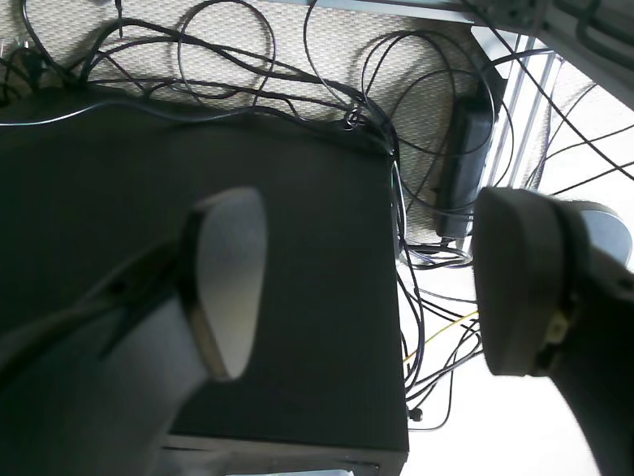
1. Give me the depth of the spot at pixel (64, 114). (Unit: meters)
0.488 meters.
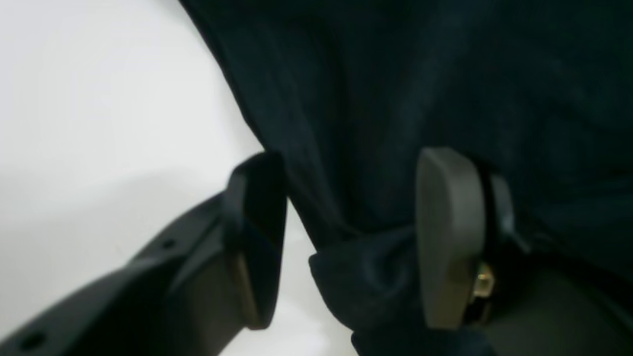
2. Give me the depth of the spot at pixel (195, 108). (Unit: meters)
0.193 meters.
